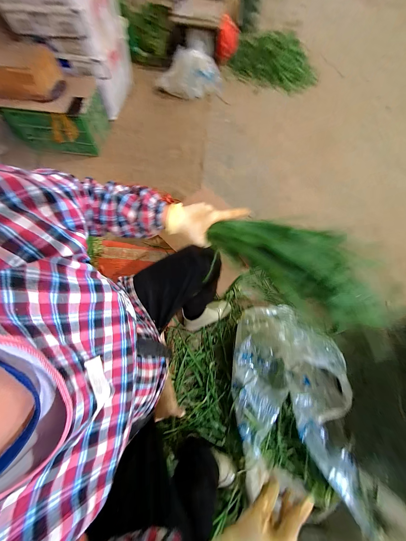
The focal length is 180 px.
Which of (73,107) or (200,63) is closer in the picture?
(73,107)

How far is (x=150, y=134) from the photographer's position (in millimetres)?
1398

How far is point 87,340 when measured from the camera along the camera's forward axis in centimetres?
23.4

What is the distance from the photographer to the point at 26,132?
3.888 feet

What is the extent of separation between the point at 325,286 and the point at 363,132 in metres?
1.938

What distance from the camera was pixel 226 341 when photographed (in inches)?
32.99

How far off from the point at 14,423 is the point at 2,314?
9.0cm

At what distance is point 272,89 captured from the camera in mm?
1733

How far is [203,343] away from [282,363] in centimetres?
33.8

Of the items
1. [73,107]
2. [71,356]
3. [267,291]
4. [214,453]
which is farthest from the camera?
[73,107]

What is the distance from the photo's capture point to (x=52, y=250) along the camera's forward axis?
0.677 feet

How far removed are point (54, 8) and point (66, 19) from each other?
0.167 ft

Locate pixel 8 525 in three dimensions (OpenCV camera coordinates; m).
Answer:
(-0.151, 0.198, 0.143)

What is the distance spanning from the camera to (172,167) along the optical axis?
1.327 meters

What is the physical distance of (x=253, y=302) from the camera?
92.6cm

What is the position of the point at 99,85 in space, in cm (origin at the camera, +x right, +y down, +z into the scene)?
(-68.1, -121.5, 121.0)

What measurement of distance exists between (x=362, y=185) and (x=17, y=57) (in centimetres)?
227.3

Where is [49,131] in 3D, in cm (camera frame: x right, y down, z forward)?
(-96.5, -87.8, 116.3)

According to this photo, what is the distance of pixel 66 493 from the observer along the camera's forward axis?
0.605 feet

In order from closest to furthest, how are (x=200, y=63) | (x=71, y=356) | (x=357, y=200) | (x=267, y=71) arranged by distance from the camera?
1. (x=71, y=356)
2. (x=357, y=200)
3. (x=200, y=63)
4. (x=267, y=71)

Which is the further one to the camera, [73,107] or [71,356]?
[73,107]

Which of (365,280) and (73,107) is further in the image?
(73,107)

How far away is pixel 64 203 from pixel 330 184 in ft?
5.819
